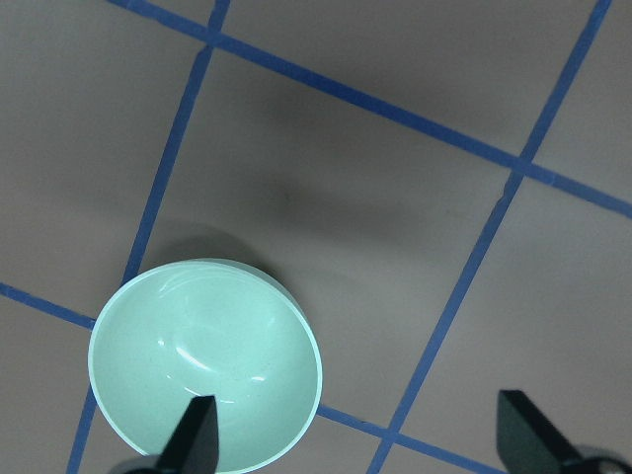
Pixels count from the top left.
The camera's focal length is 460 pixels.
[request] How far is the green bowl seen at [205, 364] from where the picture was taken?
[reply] ~35.4 cm
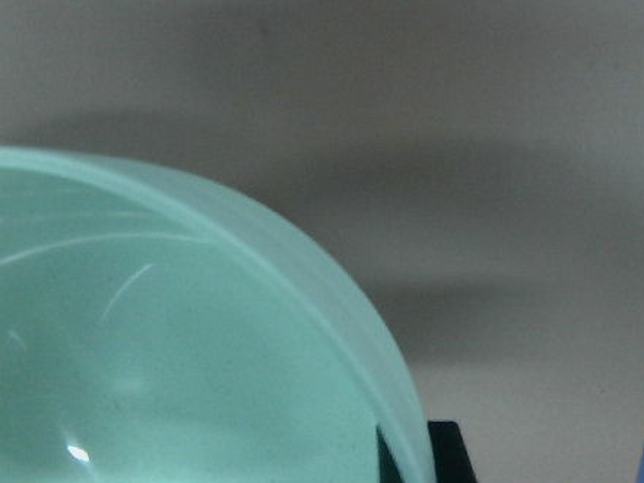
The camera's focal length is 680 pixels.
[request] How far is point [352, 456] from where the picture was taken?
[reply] ~17.9 cm
